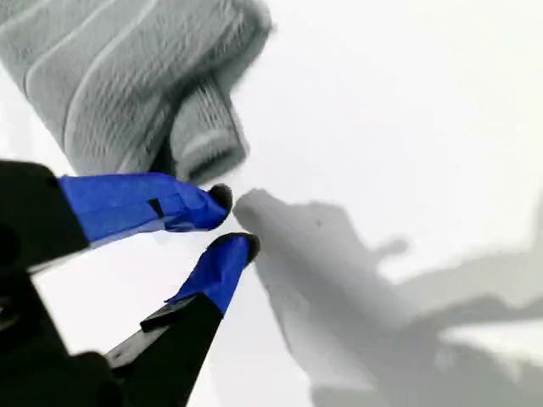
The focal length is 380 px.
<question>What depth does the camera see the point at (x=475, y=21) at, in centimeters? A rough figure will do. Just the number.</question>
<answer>11</answer>
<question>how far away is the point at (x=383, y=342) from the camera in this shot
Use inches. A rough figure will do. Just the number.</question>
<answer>6</answer>
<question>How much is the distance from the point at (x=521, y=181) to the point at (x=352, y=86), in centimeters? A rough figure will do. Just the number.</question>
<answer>6</answer>
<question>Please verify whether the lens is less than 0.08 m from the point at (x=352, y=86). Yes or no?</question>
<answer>No.</answer>
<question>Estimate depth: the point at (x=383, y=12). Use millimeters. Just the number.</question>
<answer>116</answer>
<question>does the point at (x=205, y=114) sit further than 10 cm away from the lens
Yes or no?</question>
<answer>Yes.</answer>
